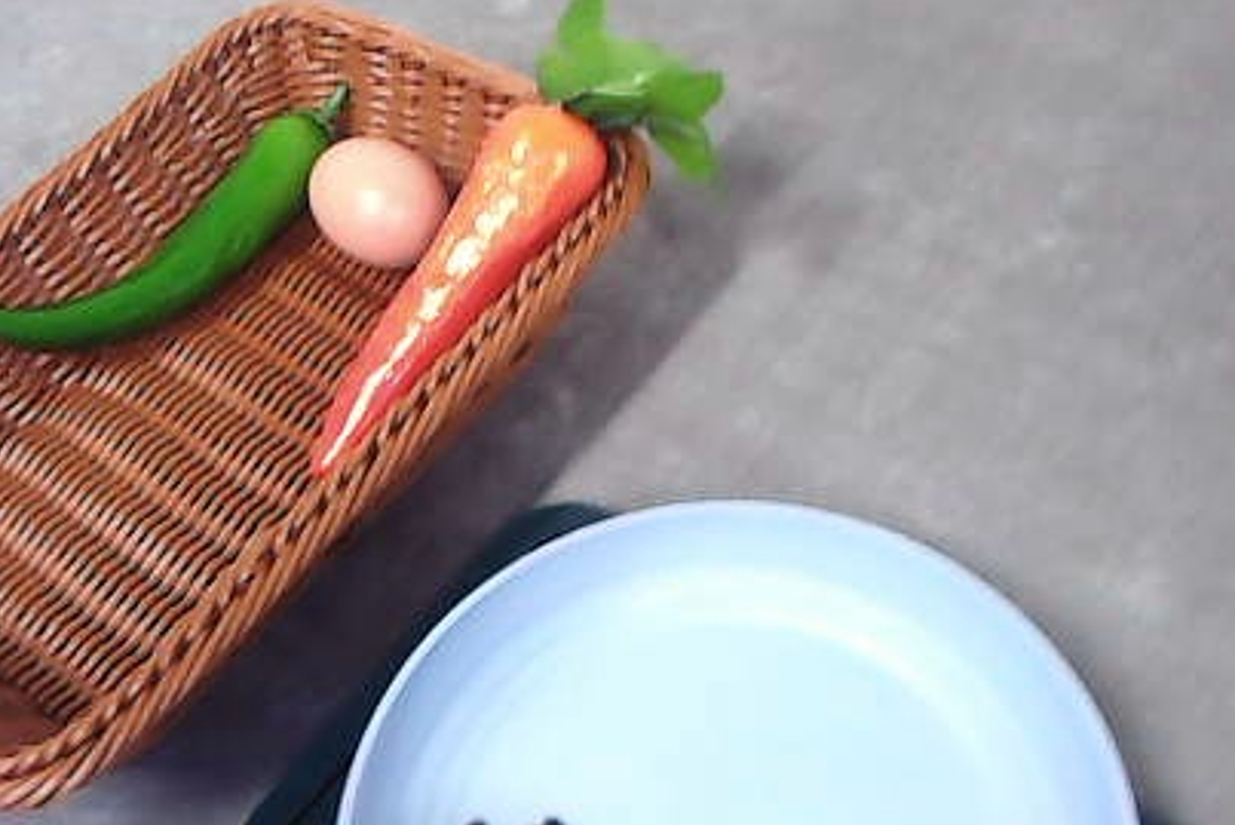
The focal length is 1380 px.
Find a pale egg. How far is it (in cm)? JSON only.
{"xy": [378, 200], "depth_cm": 47.4}
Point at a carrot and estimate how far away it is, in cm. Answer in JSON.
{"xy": [461, 277], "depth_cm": 43.2}
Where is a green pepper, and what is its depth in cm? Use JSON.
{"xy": [151, 265], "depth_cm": 49.9}
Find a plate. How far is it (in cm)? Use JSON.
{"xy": [792, 777], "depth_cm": 37.9}
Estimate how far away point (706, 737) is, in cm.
39.0
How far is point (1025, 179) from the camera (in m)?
0.498
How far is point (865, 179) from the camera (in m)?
0.512
